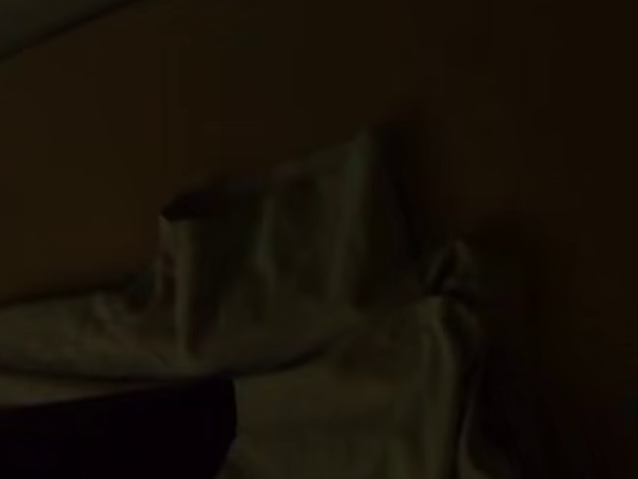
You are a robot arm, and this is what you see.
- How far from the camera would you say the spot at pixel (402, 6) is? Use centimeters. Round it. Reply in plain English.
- Looking through the camera, the spot at pixel (402, 6) is about 39 cm away.
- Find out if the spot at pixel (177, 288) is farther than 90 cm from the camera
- no
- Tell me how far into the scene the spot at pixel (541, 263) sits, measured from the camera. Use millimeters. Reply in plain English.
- The camera sees the spot at pixel (541, 263) at a depth of 327 mm.
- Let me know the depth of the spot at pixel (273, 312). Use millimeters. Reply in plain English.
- The distance from the camera to the spot at pixel (273, 312) is 378 mm.
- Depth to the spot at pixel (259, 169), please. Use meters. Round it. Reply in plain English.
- Relative to the camera, the spot at pixel (259, 169) sits at a depth of 0.40 m.
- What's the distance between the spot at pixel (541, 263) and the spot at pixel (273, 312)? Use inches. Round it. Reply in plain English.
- As the crow flies, the spot at pixel (541, 263) to the spot at pixel (273, 312) is 6 in.
